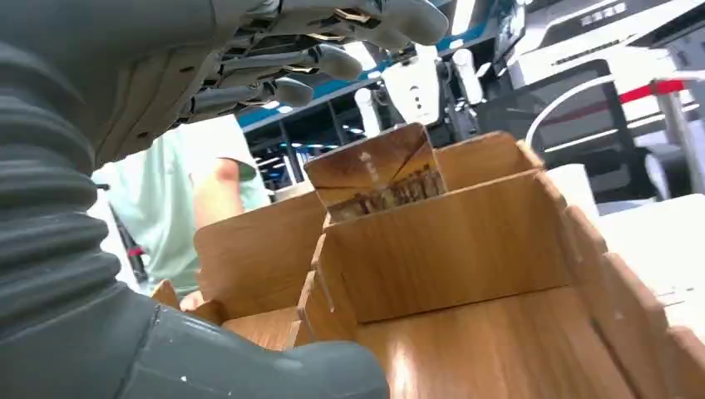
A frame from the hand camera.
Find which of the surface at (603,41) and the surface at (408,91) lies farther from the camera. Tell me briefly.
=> The surface at (603,41), I'd say.
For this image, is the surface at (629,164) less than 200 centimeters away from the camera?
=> Yes
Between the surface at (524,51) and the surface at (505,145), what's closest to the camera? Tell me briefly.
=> Looks like the surface at (505,145).
